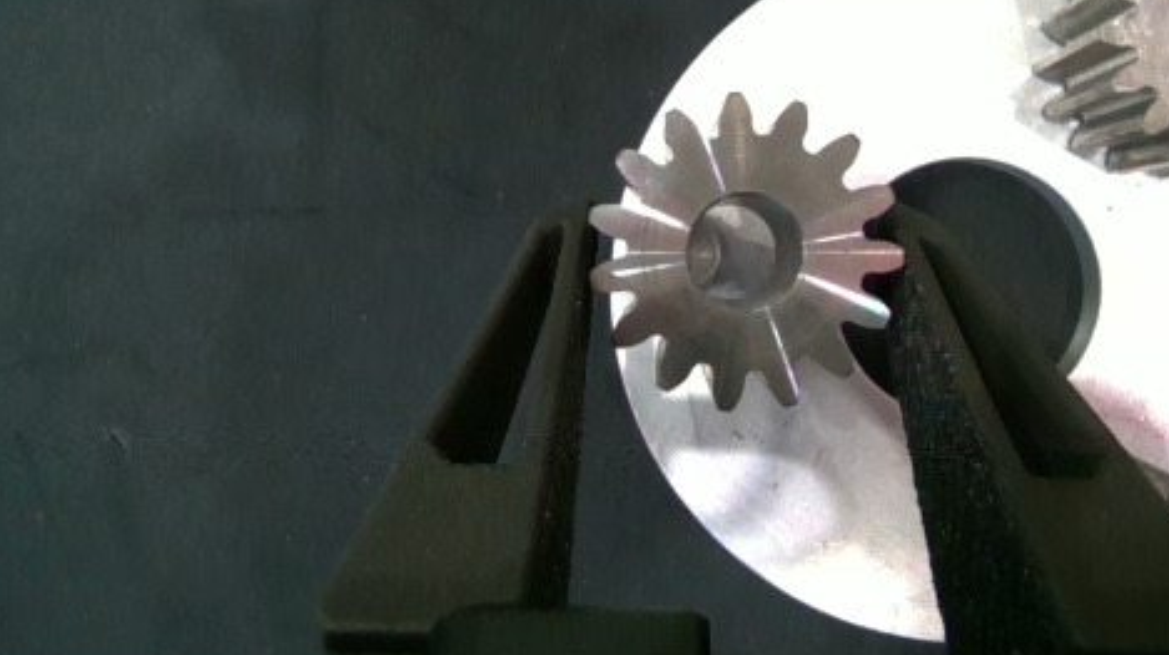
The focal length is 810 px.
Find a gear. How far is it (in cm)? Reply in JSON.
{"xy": [751, 255], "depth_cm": 11.2}
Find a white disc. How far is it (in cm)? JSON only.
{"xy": [896, 41], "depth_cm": 15.6}
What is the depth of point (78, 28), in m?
0.169
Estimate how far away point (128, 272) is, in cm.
17.0
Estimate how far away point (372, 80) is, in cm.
16.7
